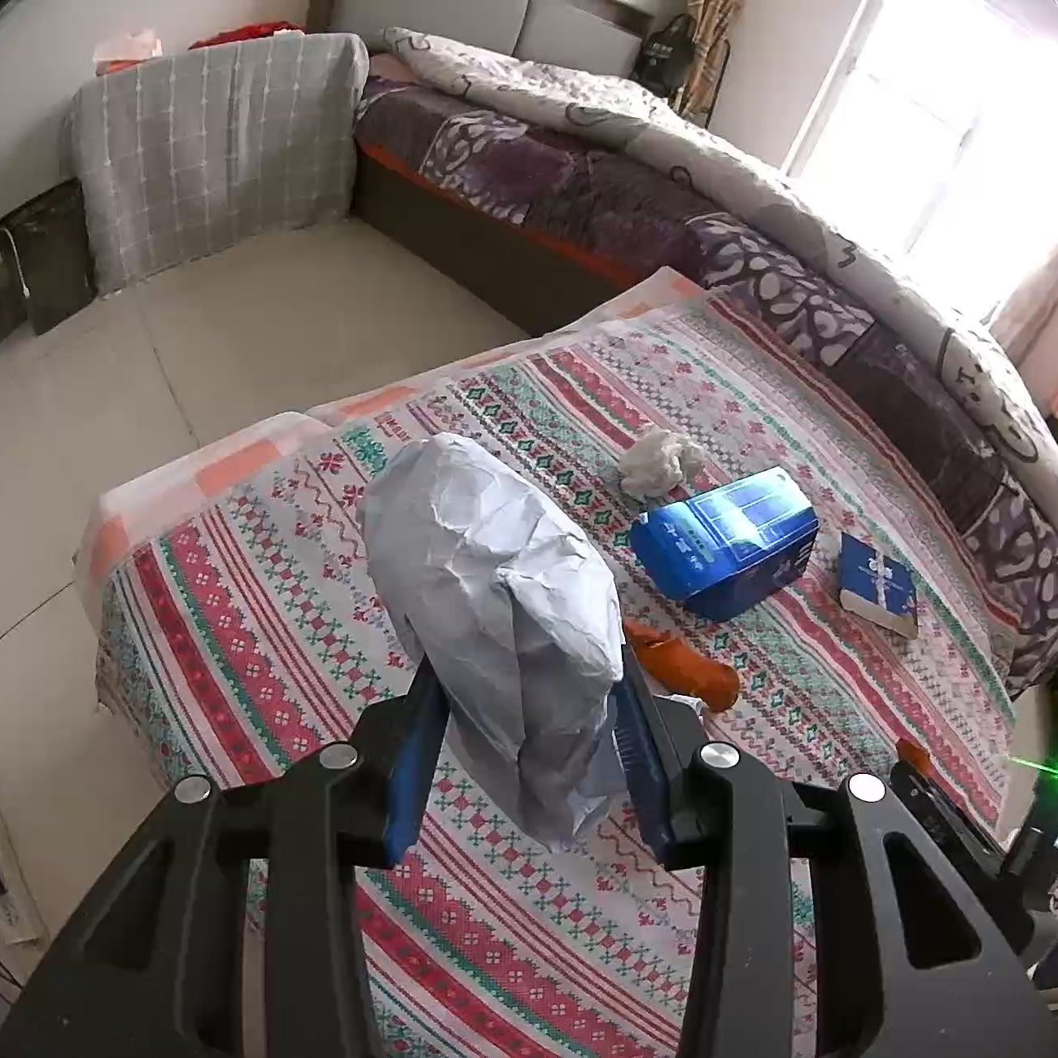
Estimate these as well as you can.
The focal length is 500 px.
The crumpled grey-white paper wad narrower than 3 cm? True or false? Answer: False.
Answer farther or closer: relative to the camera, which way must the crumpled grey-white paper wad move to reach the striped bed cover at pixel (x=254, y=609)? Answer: Farther.
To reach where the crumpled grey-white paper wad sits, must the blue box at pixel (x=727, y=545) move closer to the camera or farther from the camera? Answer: Closer.
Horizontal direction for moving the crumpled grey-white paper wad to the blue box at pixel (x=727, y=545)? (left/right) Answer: Right.
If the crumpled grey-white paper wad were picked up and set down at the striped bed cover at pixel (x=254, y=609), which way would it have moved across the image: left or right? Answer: Left.
